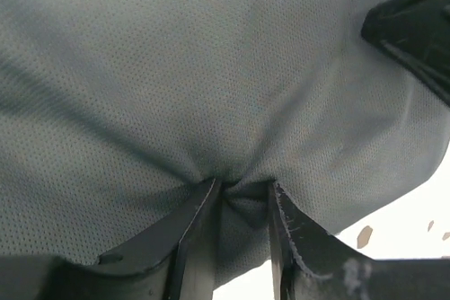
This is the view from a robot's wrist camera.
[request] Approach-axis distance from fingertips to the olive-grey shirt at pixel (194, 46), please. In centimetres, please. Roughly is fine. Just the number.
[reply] 3
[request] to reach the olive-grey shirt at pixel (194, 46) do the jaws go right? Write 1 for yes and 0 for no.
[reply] 0
